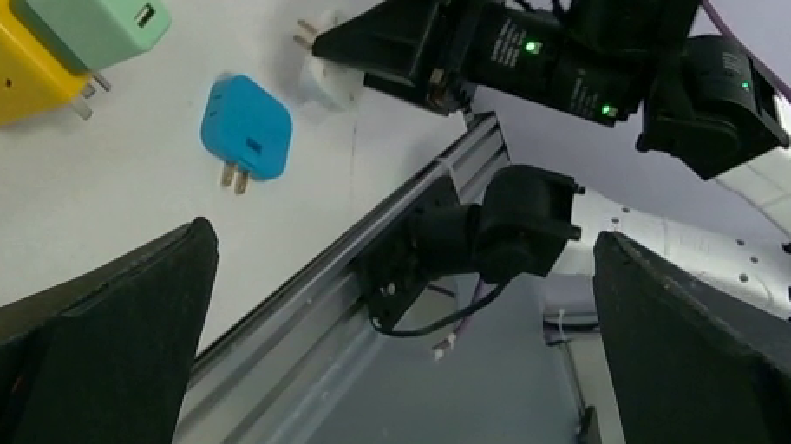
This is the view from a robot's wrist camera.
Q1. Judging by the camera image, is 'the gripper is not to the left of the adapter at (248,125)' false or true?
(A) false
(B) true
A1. (B) true

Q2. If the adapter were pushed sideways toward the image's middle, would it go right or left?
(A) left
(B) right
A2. (B) right

